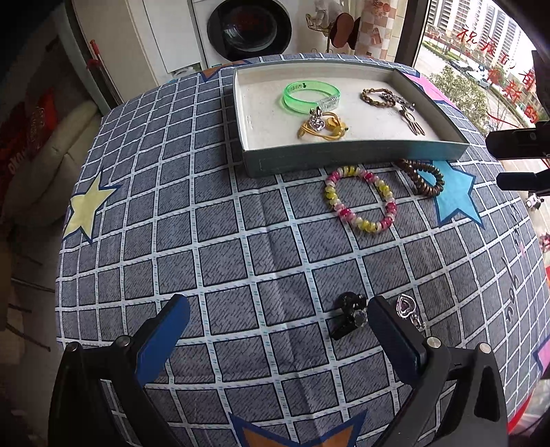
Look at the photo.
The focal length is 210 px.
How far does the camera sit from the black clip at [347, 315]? 141 millimetres
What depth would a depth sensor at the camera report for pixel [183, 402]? 119 millimetres
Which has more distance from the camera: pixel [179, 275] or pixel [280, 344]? pixel [179, 275]
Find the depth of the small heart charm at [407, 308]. 139 millimetres
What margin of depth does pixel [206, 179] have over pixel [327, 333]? 61 millimetres
